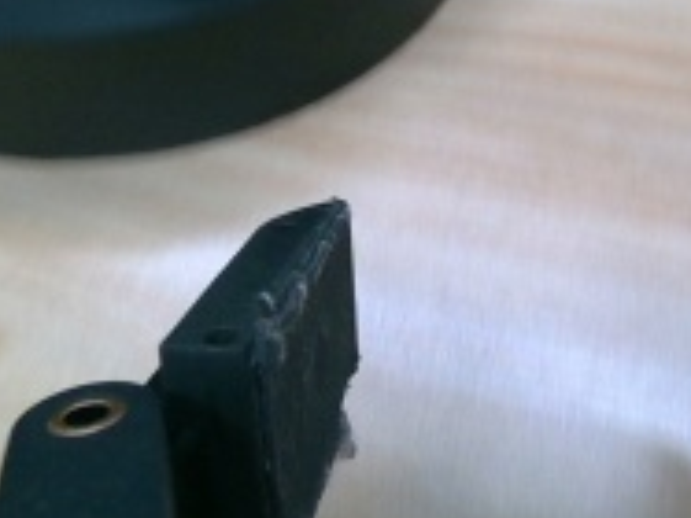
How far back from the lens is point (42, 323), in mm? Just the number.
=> 138
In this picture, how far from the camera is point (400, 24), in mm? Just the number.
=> 157
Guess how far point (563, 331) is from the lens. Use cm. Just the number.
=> 12.6
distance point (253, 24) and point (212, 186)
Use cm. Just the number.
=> 3.0
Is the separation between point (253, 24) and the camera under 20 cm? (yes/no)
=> Yes.
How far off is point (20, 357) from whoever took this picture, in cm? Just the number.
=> 13.5
